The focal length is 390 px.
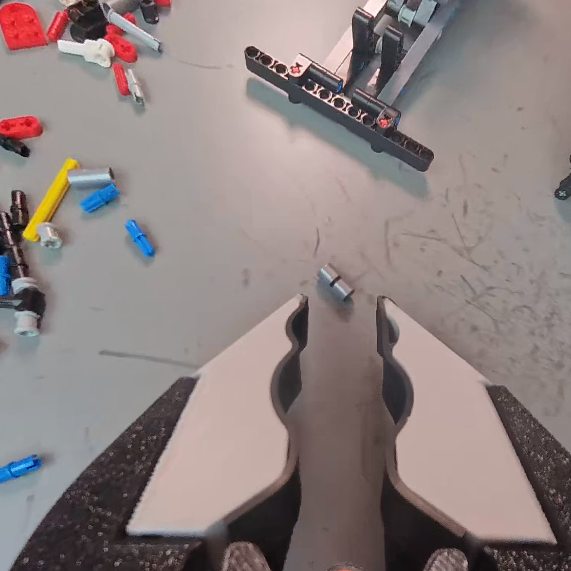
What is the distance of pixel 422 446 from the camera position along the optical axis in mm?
71

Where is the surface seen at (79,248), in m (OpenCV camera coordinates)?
(-0.081, -0.012, 0.179)

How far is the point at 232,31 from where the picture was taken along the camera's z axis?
232mm

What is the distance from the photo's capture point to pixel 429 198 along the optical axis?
19.3 cm

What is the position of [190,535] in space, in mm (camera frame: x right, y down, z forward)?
(-15, 40, 60)

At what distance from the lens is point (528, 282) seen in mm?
174

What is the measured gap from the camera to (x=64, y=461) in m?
0.143

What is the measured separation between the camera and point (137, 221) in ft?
0.607

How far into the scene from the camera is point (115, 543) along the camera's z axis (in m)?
0.061

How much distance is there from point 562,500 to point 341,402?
0.098 metres

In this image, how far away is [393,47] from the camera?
0.196 m

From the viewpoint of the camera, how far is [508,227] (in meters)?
0.187

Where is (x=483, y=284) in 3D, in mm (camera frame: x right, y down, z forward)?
(94, 1, 174)
